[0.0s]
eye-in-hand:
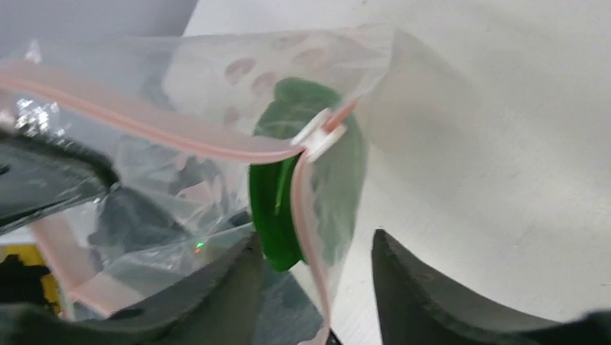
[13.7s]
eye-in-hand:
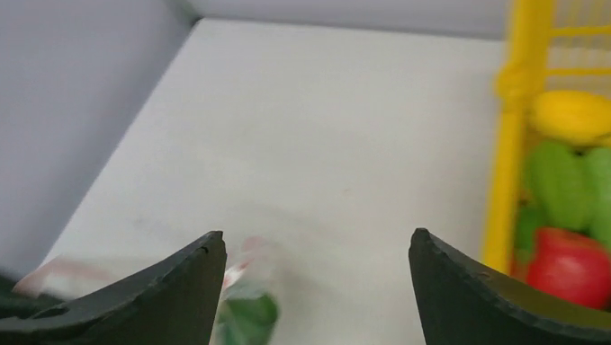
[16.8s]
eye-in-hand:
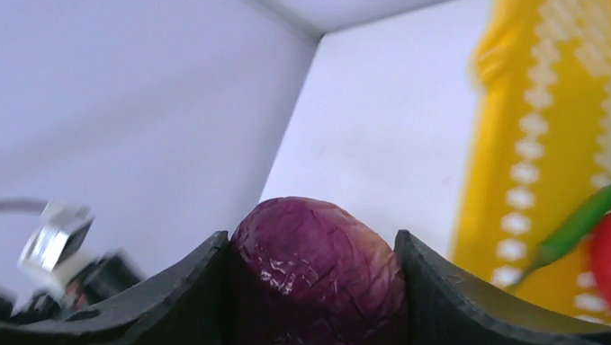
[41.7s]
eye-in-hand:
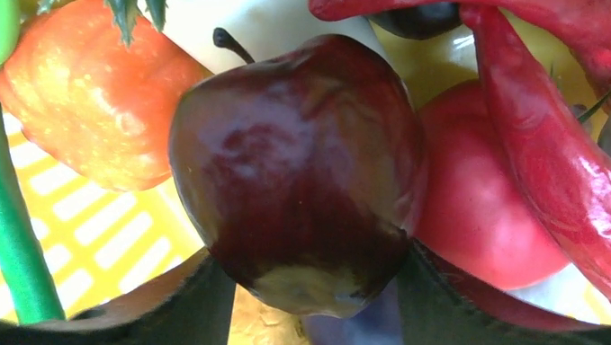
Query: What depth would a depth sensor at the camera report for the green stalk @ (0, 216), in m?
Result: 0.15
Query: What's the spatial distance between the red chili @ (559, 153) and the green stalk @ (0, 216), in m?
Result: 0.19
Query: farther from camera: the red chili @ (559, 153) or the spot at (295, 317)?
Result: spot at (295, 317)
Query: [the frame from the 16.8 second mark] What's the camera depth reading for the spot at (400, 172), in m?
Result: 0.60
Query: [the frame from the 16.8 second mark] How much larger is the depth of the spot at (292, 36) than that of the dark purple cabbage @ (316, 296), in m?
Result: 0.86
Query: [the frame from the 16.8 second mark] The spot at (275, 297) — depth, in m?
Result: 0.11
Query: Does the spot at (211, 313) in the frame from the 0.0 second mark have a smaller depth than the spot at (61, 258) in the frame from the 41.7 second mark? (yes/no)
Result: Yes
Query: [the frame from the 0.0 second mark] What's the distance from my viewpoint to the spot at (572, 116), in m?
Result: 0.27
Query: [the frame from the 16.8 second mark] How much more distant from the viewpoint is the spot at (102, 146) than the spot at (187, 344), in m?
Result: 0.70
